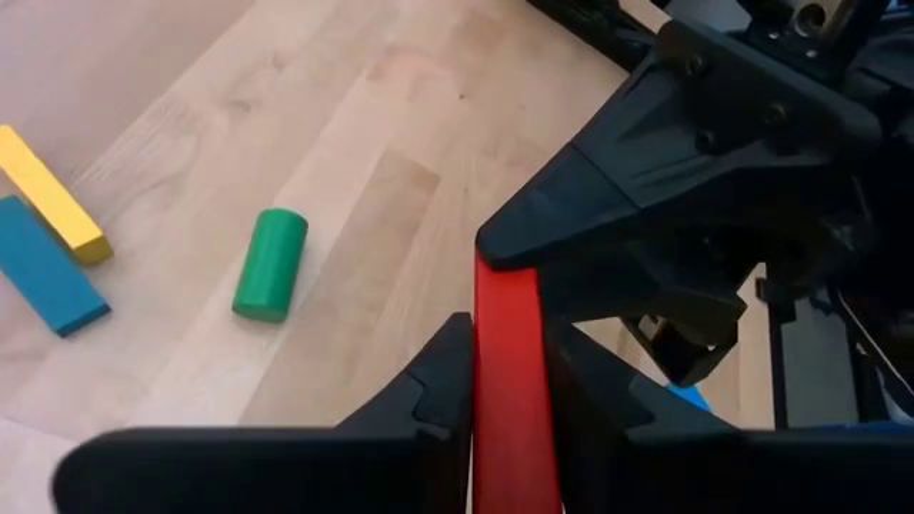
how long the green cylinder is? About 0.066 m
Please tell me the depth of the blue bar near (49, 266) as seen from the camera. About 0.223 m
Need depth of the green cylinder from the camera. About 0.260 m
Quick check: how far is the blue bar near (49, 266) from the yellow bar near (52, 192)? About 0.038 m
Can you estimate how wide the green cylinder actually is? About 0.029 m
